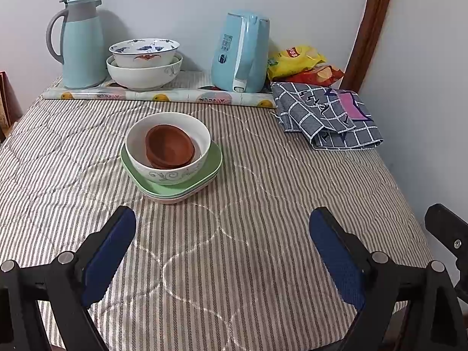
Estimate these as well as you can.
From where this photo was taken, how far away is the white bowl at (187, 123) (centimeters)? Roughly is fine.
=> 36 cm
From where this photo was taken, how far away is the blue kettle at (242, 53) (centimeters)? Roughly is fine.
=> 46 cm
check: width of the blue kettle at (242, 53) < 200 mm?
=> yes
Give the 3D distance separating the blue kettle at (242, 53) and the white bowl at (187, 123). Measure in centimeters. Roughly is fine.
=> 21 cm
